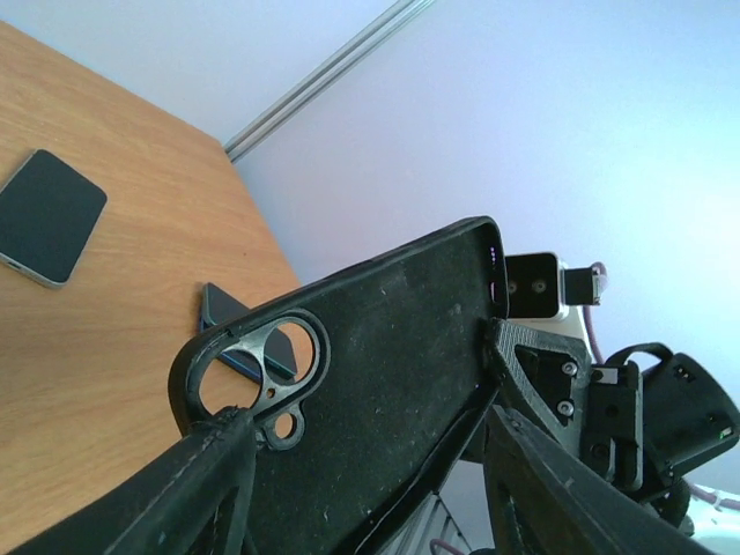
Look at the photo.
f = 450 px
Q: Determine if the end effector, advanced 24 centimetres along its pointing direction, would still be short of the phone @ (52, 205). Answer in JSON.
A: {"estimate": true}
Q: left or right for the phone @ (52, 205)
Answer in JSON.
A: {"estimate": "left"}
